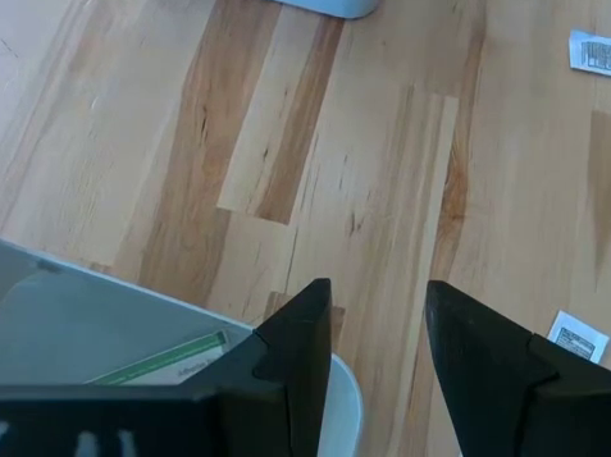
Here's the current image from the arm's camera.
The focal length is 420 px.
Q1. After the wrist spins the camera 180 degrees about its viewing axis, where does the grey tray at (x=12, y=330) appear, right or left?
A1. Right

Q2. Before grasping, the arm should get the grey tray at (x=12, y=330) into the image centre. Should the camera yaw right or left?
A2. Left

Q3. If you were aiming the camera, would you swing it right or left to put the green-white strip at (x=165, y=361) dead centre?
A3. Left

